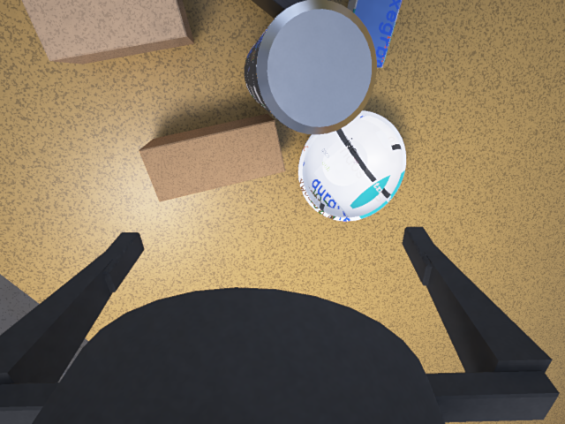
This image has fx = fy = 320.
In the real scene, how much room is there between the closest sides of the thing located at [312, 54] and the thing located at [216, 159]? 4 mm
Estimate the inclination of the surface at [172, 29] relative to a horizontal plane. 0 deg
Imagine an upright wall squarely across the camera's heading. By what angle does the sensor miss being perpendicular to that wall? 24 deg
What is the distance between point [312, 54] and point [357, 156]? 168 mm
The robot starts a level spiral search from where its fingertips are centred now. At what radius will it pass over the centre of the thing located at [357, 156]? 85 mm
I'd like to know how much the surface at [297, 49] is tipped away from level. 0 deg
